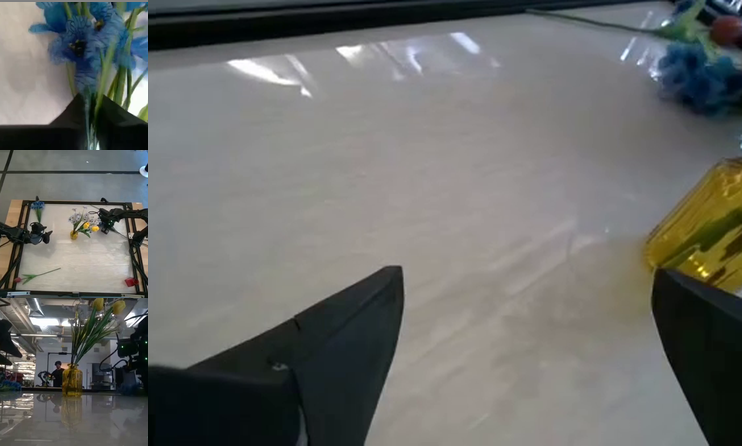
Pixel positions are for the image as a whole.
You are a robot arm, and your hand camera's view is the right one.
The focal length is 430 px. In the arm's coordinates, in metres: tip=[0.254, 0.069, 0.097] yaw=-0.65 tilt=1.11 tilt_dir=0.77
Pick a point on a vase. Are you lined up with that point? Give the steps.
Vase: at (735, 222)
Spot straight below the gripper: (423, 420)
Offset right in the picture ≈ 0.154 m
Offset up in the picture ≈ 0.098 m
Picture right, in the arm's axes = (cos(yaw), sin(yaw)) = (cos(-0.65), sin(-0.65)) = (0.796, -0.605)
Picture up, in the arm's axes = (-sin(yaw), cos(yaw)) = (0.605, 0.796)
Move = offset right × picture right + offset up × picture up = 0.154 × (0.796, -0.605) + 0.098 × (0.605, 0.796) = (0.182, -0.015) m
Goal = tip + move = (0.254, 0.069) + (0.182, -0.015) = (0.436, 0.054) m
Length of the move = √(0.182² + (-0.015)²) = 0.183 m
Lined up (within 0.02 m)? 0.183 ≥ 0.02, so no
